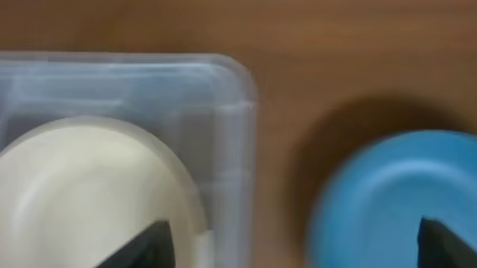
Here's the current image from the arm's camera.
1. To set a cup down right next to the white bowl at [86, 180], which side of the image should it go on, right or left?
left
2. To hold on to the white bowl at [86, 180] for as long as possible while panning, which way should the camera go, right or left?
left
